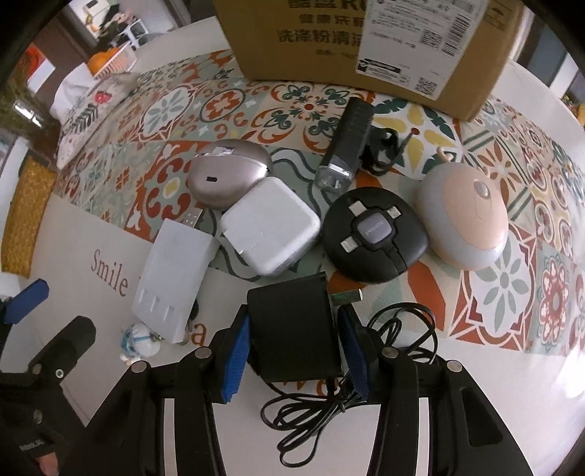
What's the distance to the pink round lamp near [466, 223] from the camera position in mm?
96 millimetres
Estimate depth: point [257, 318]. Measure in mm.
105 millimetres
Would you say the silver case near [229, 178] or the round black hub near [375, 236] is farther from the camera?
The silver case
